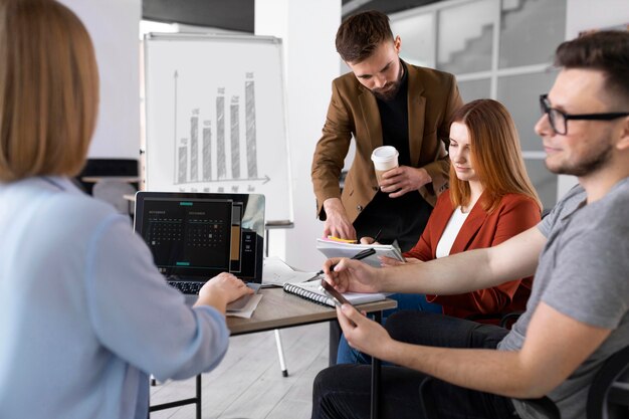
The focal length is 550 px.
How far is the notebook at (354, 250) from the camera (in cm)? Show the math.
Opposite edges: (317, 249), (403, 257)
Physical size ~ 26.8 cm
Size in pixels = sqrt((403 - 317)**2 + (257 - 249)**2) = 86 px
Distance from the camera = focal length * physical size / size in pixels = 550 * 26.8 / 86 = 171.4 cm
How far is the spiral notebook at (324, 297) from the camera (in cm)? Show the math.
Opposite edges: (285, 283), (372, 302)
Physical size ~ 25.1 cm
Size in pixels = sqrt((372 - 285)**2 + (302 - 283)**2) = 89 px
Distance from the camera = focal length * physical size / size in pixels = 550 * 25.1 / 89 = 155.1 cm
